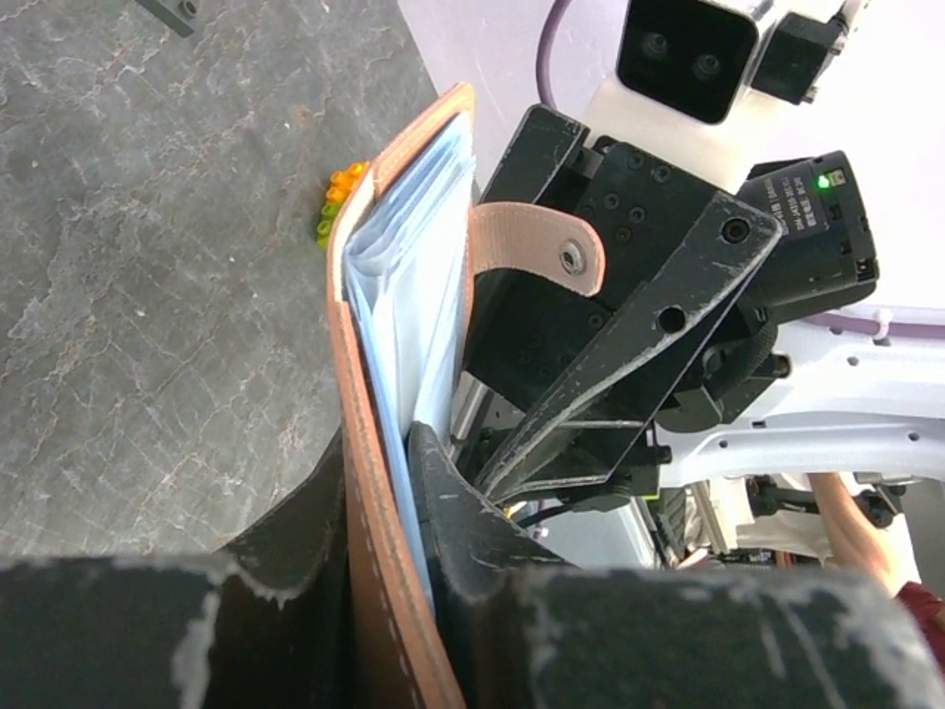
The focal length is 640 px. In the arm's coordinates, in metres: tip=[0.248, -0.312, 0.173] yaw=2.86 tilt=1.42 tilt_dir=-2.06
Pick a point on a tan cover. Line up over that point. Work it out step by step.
Tan cover: pixel (526, 237)
Where the gripper would land: (35, 517)
Error right in the picture ≈ 0.048 m
Error up in the picture ≈ 0.075 m
Picture right, in the arm's axes = (cos(yaw), sin(yaw)) = (cos(2.86), sin(2.86)) = (-0.961, 0.278)
Picture up, in the arm's axes = (-sin(yaw), cos(yaw)) = (-0.278, -0.961)
Move = error right × picture right + error up × picture up = 0.048 × (-0.961, 0.278) + 0.075 × (-0.278, -0.961) = (-0.067, -0.059) m
Goal = tip + move = (0.248, -0.312) + (-0.067, -0.059) = (0.181, -0.371) m
Distance to move = √((-0.067)² + (-0.059)²) = 0.089 m
Lined up to begin with (within 0.02 m)? 0.089 ≥ 0.02, so no
